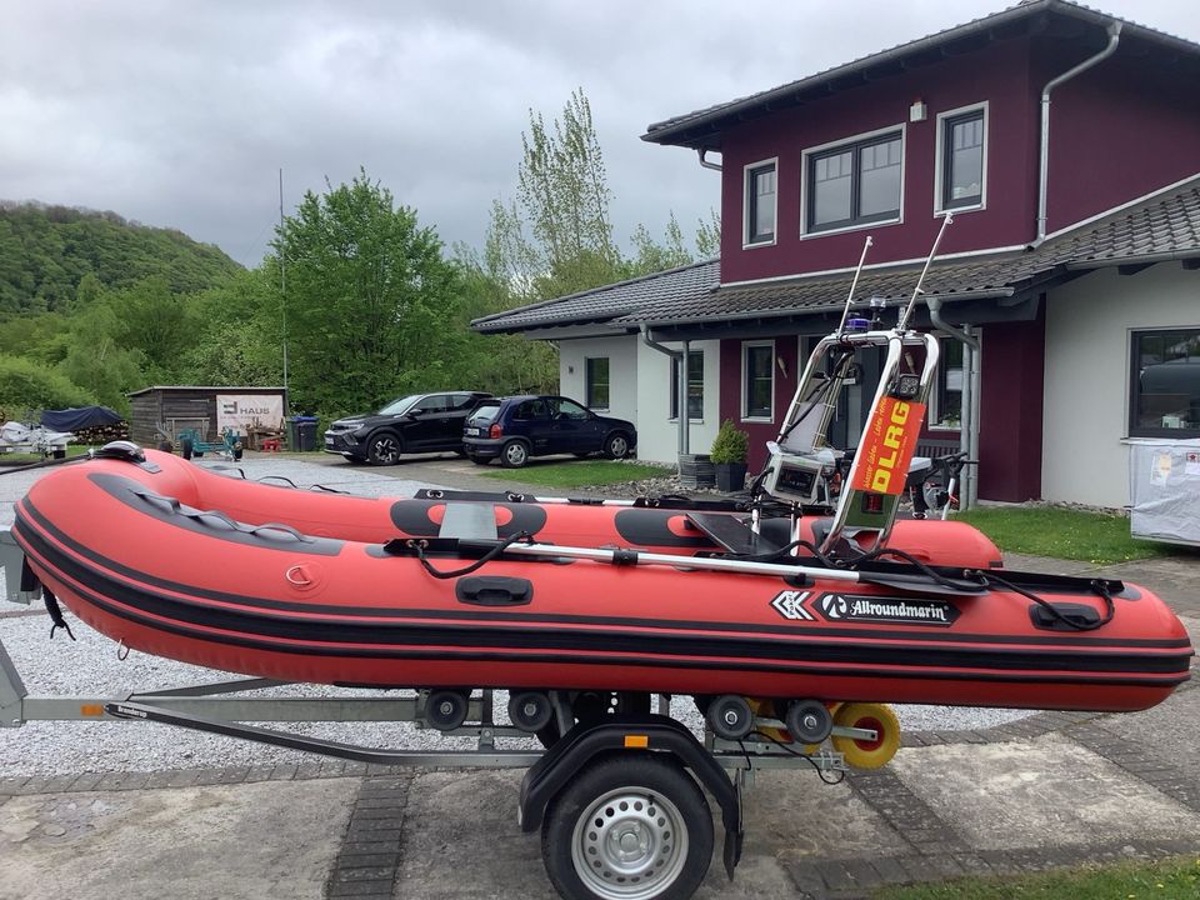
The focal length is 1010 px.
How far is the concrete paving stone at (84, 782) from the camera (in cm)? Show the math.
Edges: (60, 783), (108, 780)
Physical span ≈ 21.6 cm
Apparent span = √((108 − 60)² + (783 − 780)²) = 48 px
Depth = focal length × physical span ÷ apparent span = 1010 × 21.6 ÷ 48 = 454.5 cm
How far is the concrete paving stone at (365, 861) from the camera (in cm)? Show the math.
Edges: (337, 861), (401, 859)
Physical span ≈ 24.2 cm
Apparent span = √((401 − 337)² + (861 − 859)²) = 64 px
Depth = focal length × physical span ÷ apparent span = 1010 × 24.2 ÷ 64 = 381.9 cm
